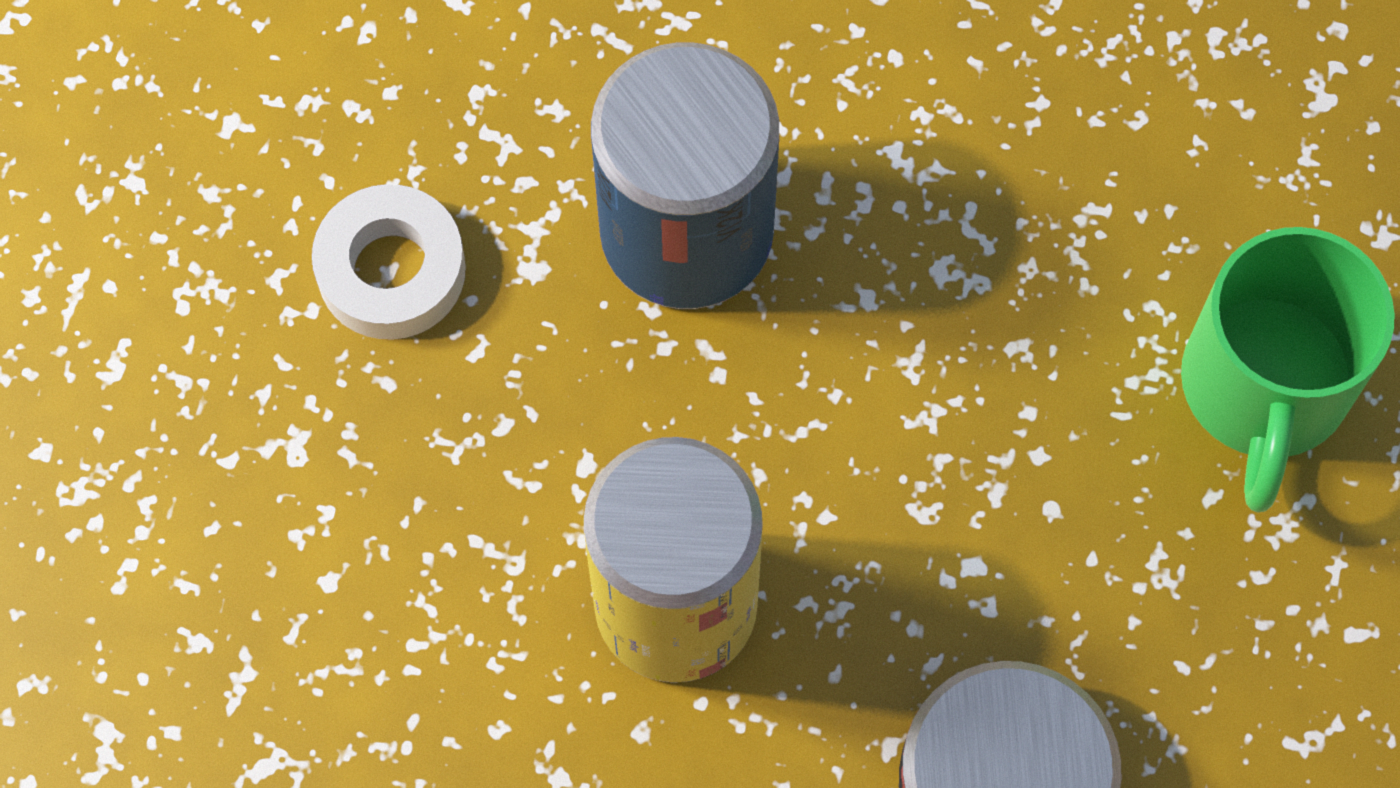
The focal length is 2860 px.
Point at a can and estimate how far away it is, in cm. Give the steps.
Position in the image: (686, 174)
Opposite edges: (595, 175), (776, 175)
Span in pixels = 776 − 595 = 181 px
Real span ≈ 7.1 cm
Depth = focal length × real span ÷ span in pixels = 2860 × 7.1 ÷ 181 = 112.2 cm
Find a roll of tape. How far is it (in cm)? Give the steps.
Position in the image: (374, 223)
Opposite edges: (365, 188), (413, 334)
Span in pixels = √((413 − 365)² + (334 − 188)²) = 154 px
Real span ≈ 6.6 cm
Depth = focal length × real span ÷ span in pixels = 2860 × 6.6 ÷ 154 = 122.6 cm
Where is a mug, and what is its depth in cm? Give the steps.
Position in the image: (1289, 338)
Opposite edges: (1219, 440), (1348, 242)
Span in pixels = √((1348 − 1219)² + (440 − 242)²) = 236 px
Real span ≈ 10.0 cm
Depth = focal length × real span ÷ span in pixels = 2860 × 10.0 ÷ 236 = 121.2 cm
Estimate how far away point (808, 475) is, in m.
1.186
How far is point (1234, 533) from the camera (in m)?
1.178
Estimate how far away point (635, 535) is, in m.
1.051
